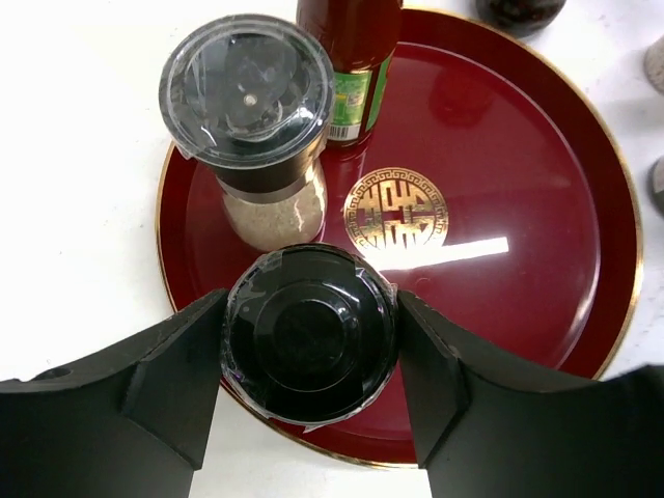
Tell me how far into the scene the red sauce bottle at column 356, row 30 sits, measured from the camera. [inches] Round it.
7 in
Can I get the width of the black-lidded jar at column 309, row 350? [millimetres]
55 mm
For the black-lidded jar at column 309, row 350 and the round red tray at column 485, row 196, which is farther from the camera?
the round red tray
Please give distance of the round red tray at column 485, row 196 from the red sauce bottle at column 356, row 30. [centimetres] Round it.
15 cm
